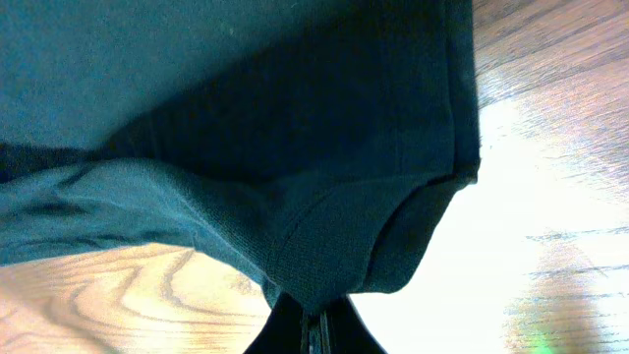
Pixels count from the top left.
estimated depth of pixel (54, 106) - 19.9 centimeters.
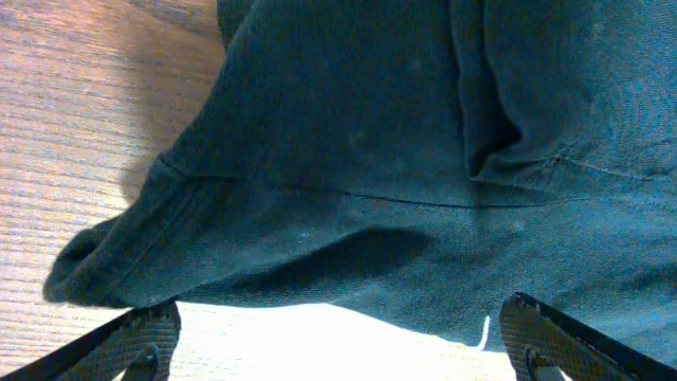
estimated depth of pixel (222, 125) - 9.9 centimeters.
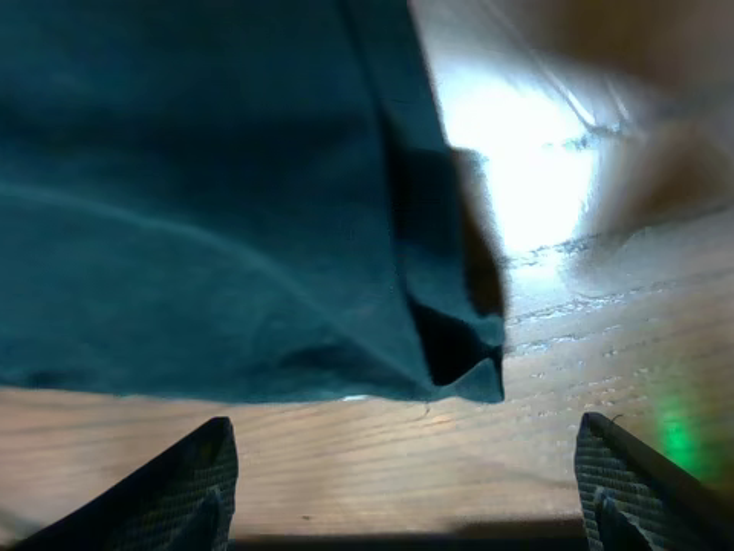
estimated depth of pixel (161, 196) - 11.7 centimeters.
